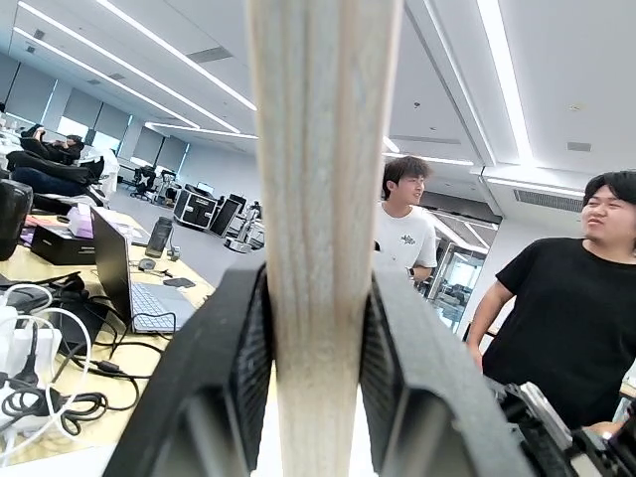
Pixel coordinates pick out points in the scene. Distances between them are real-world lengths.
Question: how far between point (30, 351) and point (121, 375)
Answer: Around 0.169 meters

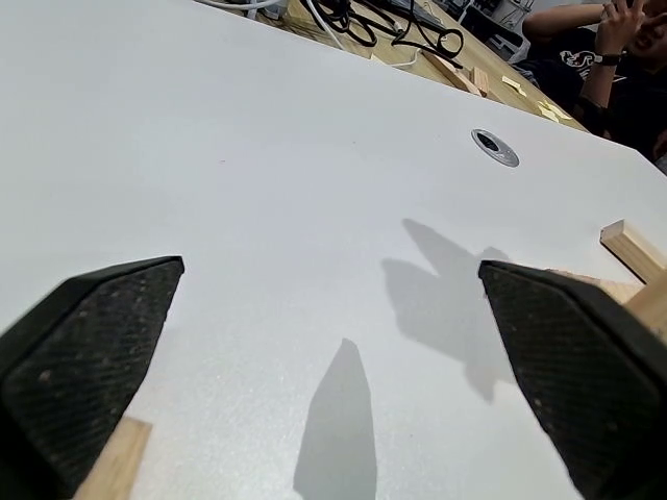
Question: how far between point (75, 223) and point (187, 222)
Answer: Around 0.040 meters

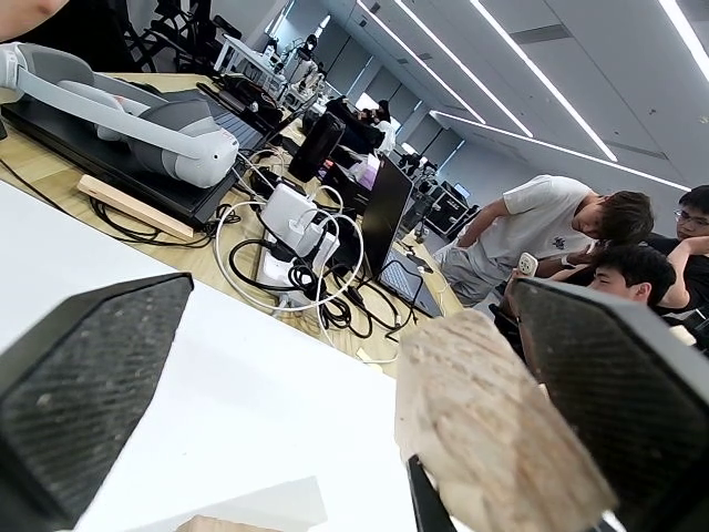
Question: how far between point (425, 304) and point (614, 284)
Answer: Around 0.706 meters

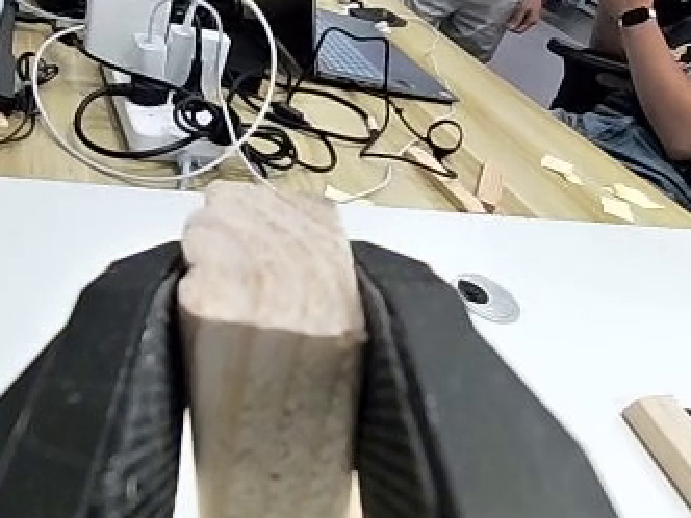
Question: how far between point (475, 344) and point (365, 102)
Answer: Around 0.760 meters

